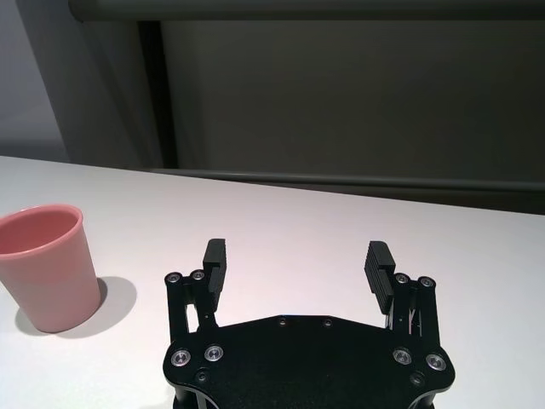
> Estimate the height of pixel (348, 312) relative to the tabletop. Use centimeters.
0.0
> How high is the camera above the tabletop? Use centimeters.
21.9
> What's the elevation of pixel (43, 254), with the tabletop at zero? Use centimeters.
7.9
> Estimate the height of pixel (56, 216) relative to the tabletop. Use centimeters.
7.8
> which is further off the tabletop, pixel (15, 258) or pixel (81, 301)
pixel (15, 258)
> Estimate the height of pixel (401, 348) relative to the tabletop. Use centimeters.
12.5
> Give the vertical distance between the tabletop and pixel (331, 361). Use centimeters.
12.5
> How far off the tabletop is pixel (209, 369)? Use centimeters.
12.6
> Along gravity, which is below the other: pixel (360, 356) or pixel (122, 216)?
pixel (122, 216)
